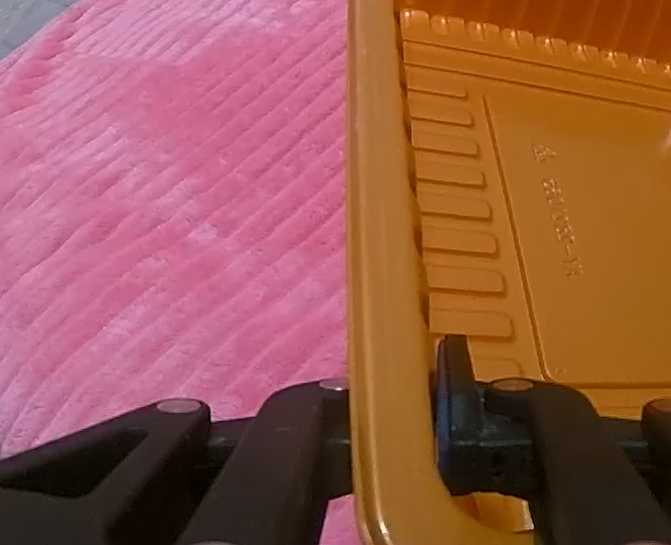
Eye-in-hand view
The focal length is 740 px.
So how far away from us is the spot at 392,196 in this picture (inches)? 5.7
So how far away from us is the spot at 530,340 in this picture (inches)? 8.1
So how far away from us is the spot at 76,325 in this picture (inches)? 13.1
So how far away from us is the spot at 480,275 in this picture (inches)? 8.5
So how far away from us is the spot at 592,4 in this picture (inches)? 11.5
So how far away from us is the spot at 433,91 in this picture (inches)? 10.4
